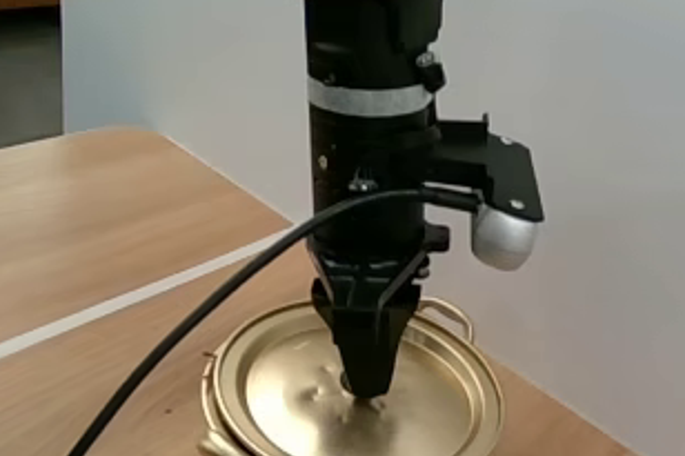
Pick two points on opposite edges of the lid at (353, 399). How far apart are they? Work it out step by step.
Real span ≈ 16.9 cm
Edges: (216, 399), (501, 399)
Span in pixels = 501 - 216 = 285 px
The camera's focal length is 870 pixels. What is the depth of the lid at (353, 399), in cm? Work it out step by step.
Distance = focal length * real span / span in pixels = 870 * 16.9 / 285 = 51.6 cm
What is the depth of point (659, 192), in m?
0.570
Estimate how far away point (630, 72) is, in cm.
55.1
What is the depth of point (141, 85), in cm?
81.2
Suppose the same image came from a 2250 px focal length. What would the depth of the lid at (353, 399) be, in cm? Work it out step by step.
Distance = focal length * real span / span in pixels = 2250 * 16.9 / 285 = 133.4 cm
